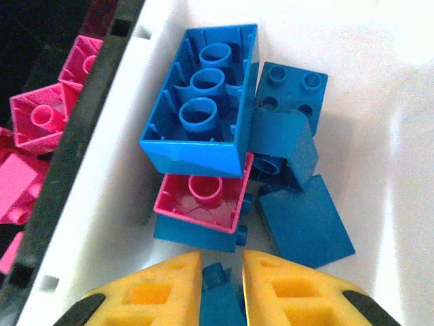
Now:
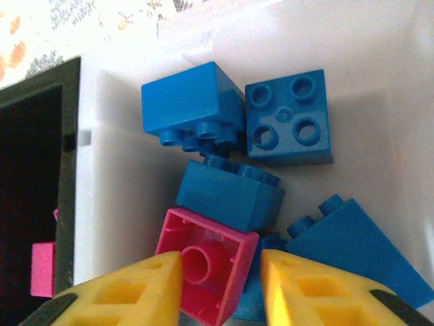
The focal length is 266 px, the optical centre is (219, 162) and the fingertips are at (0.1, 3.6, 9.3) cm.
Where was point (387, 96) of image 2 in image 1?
[358, 125]
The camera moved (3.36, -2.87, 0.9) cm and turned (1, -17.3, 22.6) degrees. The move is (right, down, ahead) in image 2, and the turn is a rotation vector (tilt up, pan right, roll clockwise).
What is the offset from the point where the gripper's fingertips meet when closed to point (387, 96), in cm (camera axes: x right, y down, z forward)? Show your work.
In image 1: (358, 125)
Lens distortion: small
Corrected for the turn = (358, 125) rotated by (-1, 17.3, -22.6) degrees = (447, 42)
Parallax in x = 447 - 387 = 60 px
Pixels from centre = 447 - 219 = 228 px
Depth = (focal length * move right - pixels from centre * move ahead) / parallax = (266 * 3.36 - 228 * 0.9) / 60 = (893.76 - 205.2) / 60 = 688.56 / 60 = 11.5 cm
Right of the camera = (x - centre x) * depth / focal length = (387 - 219) * 11.5 / 266 = 7.3 cm
Down from the camera = (y - centre y) * depth / focal length = (96 - 162) * 11.5 / 266 = -2.9 cm
From the fingertips = (right, down, depth) - fingertips = (7.3, -2.9, 11.5) - (0.1, 3.6, 9.3) = (7.2, -6.5, 2.2) cm
If I closed now, would that point be between the fingertips? no
